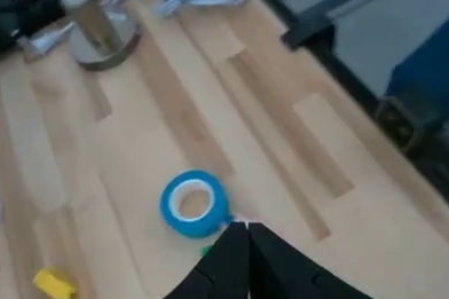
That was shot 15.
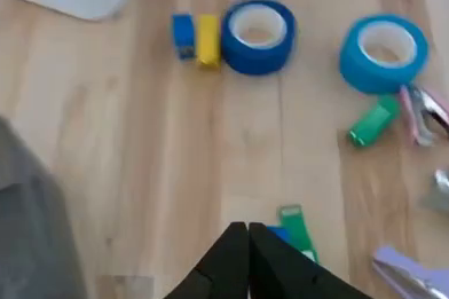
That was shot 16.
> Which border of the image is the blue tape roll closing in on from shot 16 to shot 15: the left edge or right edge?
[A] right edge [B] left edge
B
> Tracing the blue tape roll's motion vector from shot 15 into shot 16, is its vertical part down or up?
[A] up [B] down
A
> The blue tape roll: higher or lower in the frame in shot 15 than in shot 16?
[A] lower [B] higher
A
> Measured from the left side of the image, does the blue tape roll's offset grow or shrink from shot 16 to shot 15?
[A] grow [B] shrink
B
